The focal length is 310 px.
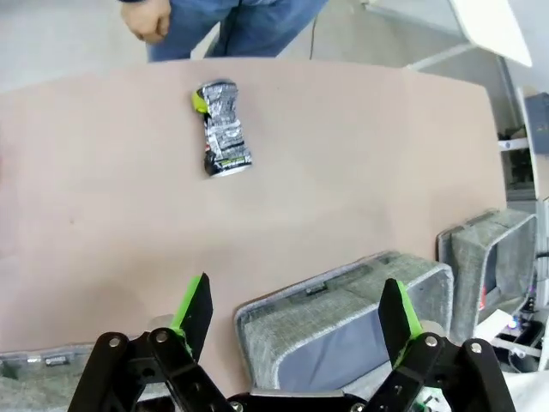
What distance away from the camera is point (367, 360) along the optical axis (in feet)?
1.478

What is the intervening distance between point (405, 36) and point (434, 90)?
1.652 metres

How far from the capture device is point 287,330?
11.94 inches

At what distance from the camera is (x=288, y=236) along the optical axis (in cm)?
39.9

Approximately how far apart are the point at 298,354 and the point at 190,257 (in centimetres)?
19.9

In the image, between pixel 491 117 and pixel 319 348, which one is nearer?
pixel 319 348

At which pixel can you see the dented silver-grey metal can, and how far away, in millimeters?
[223, 130], 324 millimeters

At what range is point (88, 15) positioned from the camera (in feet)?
3.065

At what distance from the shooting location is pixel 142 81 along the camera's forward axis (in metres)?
0.324

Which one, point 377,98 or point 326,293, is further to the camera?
point 377,98

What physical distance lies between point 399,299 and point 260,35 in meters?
0.595

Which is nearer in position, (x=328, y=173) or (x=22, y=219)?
(x=22, y=219)

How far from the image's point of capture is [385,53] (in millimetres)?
1666

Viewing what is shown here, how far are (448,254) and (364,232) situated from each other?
0.633 feet

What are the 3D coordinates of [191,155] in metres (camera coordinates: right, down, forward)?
(-0.096, -0.064, 0.349)

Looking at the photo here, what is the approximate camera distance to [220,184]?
36.3cm

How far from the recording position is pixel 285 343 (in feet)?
0.913

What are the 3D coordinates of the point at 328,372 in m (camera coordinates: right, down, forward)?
(0.081, 0.241, 0.418)
